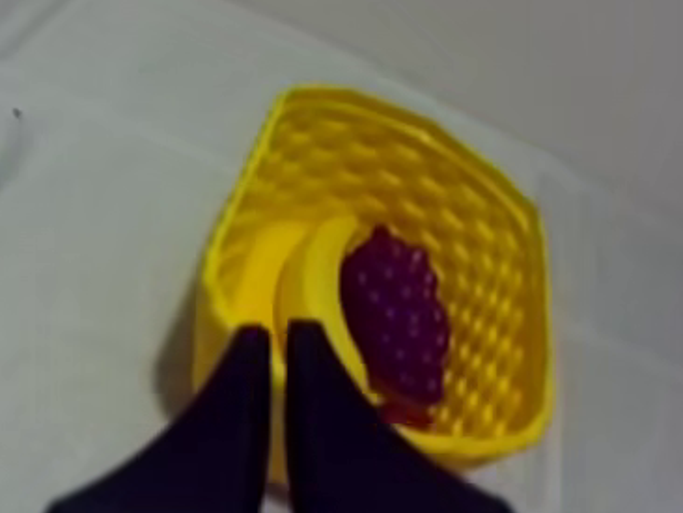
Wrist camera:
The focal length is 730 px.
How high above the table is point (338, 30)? About 1.7 cm.
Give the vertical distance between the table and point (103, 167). About 0.0 cm.
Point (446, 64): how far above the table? About 3.1 cm.
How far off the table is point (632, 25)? About 15.1 cm.
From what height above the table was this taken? About 33.5 cm.
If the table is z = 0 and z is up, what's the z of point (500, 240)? About 7.4 cm.
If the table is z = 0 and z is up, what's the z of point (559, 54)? About 9.0 cm.
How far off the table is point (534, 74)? About 6.2 cm.
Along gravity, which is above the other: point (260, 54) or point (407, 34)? Point (407, 34).
